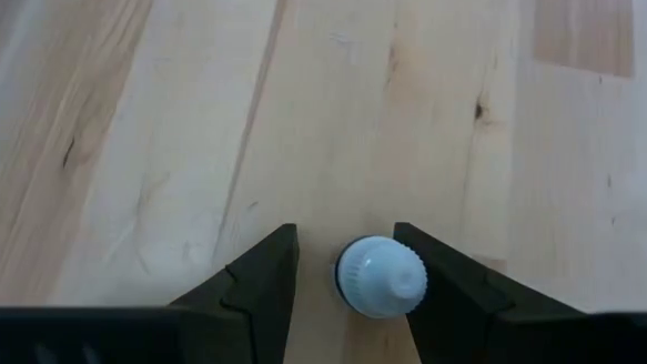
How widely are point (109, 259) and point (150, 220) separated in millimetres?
16

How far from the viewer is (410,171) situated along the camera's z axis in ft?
0.36

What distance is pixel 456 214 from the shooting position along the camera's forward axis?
107 mm

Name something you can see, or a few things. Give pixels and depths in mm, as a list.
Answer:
- bottle (381,275): 78 mm

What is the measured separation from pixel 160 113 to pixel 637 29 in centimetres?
16.1

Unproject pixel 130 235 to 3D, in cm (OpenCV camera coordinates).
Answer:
(-5.7, 1.6, 10.3)

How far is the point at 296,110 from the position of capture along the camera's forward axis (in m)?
0.11

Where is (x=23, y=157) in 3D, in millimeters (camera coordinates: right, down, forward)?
(-91, -8, 106)

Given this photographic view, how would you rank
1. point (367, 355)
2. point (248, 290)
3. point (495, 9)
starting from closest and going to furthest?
1. point (248, 290)
2. point (367, 355)
3. point (495, 9)

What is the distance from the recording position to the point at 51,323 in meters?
0.03

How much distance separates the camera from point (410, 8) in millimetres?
121

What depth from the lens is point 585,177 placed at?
113mm

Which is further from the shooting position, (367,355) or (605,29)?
(605,29)

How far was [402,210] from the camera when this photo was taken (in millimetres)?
106

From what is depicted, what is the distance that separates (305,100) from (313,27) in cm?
2.6

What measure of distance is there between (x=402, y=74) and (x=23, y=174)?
12.1 cm

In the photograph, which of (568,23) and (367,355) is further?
(568,23)

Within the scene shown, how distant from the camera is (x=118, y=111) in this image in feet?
0.36
